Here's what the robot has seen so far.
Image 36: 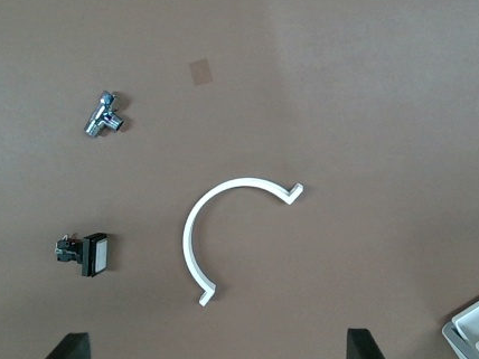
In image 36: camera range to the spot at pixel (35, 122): 56.0 cm.
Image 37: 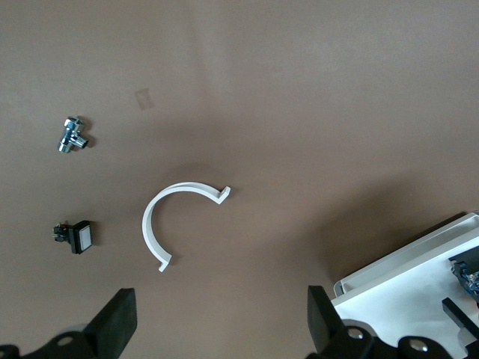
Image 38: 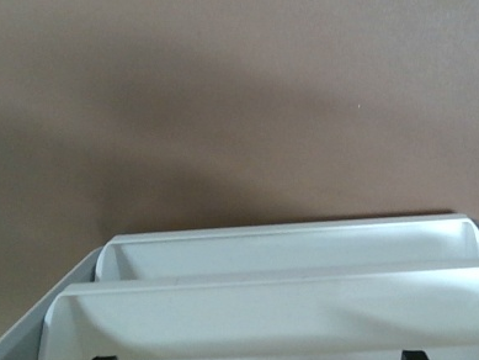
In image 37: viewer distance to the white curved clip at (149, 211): 49.0 cm.
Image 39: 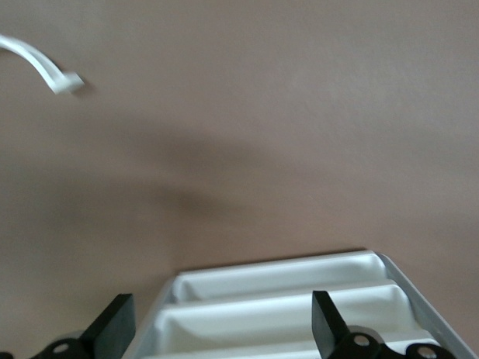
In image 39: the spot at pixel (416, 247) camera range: 37.6 cm.
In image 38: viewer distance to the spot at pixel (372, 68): 29.9 cm.
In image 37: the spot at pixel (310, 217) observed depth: 49.8 cm.
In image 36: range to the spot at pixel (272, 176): 55.7 cm.
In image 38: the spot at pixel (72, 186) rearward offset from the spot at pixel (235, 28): 5.0 cm.
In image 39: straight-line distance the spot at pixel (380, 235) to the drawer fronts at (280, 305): 16.0 cm.
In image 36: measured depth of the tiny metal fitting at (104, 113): 54.3 cm.
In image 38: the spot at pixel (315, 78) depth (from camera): 30.7 cm.
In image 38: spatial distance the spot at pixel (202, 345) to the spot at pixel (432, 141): 19.6 cm.
